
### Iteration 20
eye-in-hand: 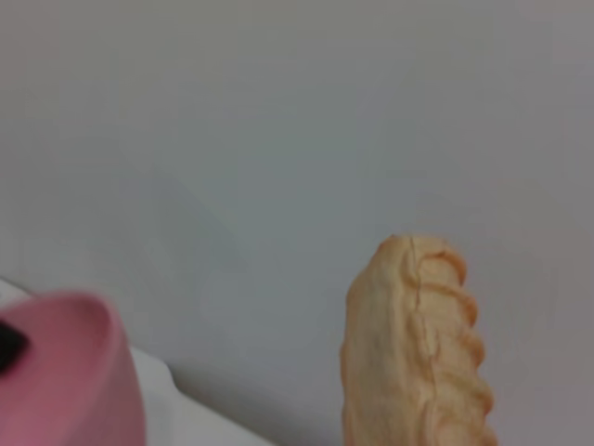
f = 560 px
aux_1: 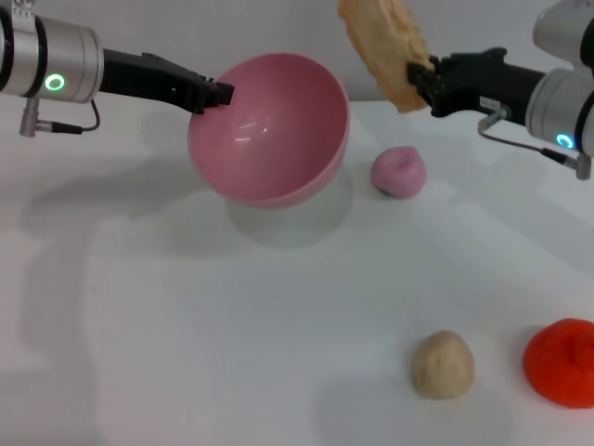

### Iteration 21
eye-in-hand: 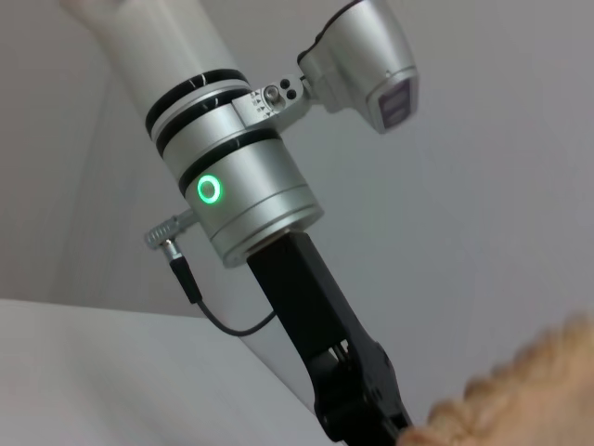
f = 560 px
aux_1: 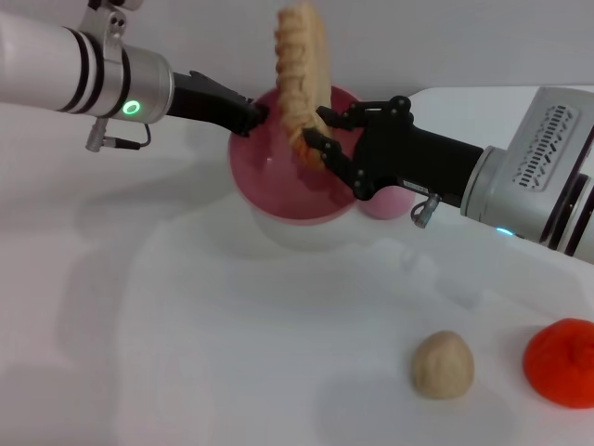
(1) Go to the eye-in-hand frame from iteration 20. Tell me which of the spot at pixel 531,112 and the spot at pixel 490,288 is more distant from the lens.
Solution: spot at pixel 490,288
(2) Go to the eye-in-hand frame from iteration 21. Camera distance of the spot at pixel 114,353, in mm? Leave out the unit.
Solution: 588
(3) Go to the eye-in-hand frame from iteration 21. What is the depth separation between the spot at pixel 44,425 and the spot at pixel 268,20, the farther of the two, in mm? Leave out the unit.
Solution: 275
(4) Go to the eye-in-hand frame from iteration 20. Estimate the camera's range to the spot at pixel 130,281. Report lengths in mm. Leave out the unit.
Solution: 524
